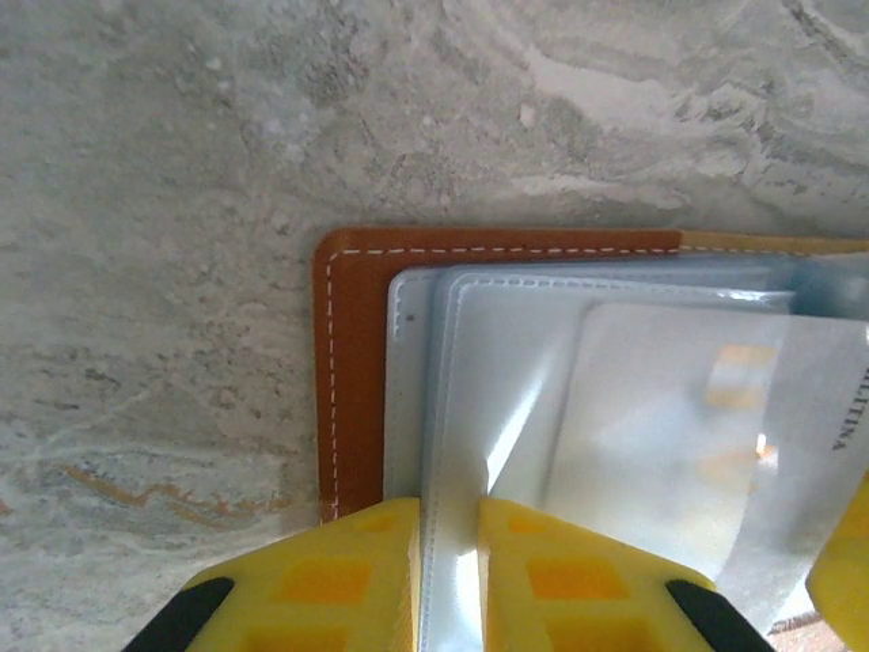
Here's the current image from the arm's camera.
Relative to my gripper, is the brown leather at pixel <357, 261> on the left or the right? With the gripper as reference, the brown leather at pixel <357, 261> sits to the left.
